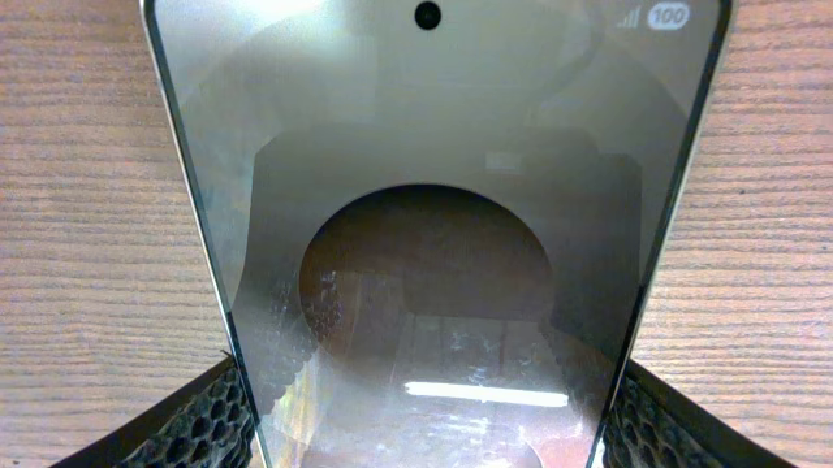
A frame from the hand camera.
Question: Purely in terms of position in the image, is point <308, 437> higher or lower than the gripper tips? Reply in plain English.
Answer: Point <308, 437> is lower in the image.

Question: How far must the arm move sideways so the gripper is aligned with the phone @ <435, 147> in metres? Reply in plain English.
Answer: Compared with the fingertips, the phone @ <435, 147> sits off to the side by 0.003 m right.

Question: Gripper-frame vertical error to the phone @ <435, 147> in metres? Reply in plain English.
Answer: From the hand camera's perspective, the phone @ <435, 147> is offset from the gripper centerline by 0.055 m up.

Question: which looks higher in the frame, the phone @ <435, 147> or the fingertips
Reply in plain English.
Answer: The phone @ <435, 147> is higher in the frame.

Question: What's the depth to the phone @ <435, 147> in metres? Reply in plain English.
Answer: The camera is separated from the phone @ <435, 147> by 0.068 m.

